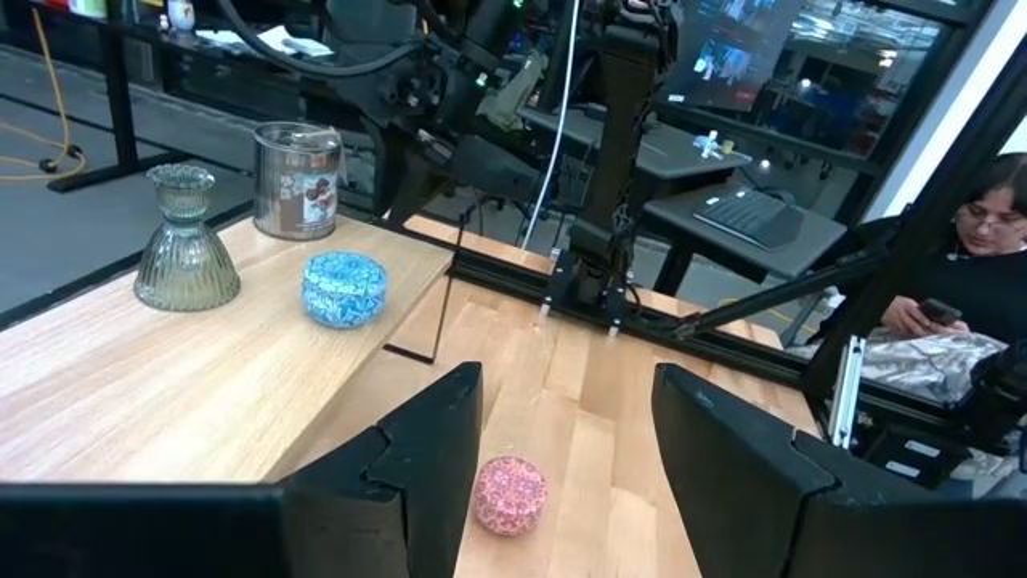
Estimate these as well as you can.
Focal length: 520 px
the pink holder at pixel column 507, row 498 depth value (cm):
43
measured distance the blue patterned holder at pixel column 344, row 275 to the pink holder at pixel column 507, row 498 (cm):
23
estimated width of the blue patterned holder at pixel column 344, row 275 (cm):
6
